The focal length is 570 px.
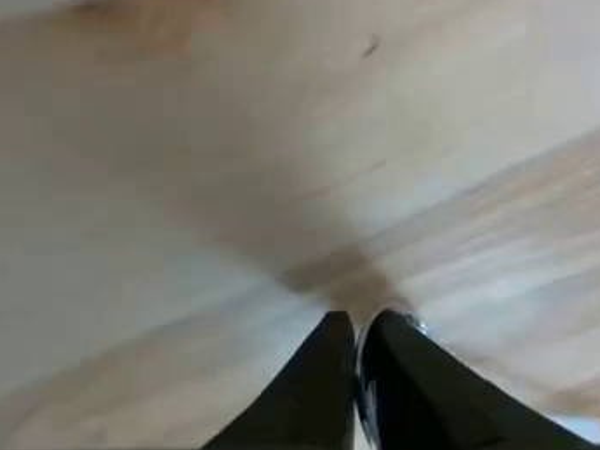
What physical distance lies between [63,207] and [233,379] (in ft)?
0.182

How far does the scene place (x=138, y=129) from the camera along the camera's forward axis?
0.288 ft

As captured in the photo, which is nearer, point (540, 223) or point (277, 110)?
point (277, 110)

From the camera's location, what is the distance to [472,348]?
14.5cm

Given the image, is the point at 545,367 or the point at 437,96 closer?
the point at 437,96

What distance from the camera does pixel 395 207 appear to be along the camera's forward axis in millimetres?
111

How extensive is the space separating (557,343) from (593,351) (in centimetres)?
1.8

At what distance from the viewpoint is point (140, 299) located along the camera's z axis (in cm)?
10.6

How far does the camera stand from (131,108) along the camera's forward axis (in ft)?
0.281

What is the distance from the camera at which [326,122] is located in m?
0.096

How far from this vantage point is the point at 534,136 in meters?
0.111

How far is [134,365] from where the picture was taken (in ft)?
0.376

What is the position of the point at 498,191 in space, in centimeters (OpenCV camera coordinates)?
(4.1, -0.7, 11.6)

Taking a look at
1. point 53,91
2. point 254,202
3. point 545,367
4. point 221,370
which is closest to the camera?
point 53,91

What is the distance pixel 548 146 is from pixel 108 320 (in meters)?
0.093

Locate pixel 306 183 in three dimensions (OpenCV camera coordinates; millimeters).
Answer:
(1, -7, 102)

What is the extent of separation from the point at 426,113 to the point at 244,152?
3.3 centimetres

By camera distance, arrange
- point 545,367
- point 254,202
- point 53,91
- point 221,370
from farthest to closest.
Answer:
point 545,367 → point 221,370 → point 254,202 → point 53,91

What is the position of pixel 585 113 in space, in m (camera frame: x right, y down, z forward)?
(0.057, -0.022, 0.111)

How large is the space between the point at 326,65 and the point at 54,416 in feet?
0.292

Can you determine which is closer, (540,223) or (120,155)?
(120,155)

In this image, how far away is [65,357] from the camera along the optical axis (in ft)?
0.355

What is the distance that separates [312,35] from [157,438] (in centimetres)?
9.5
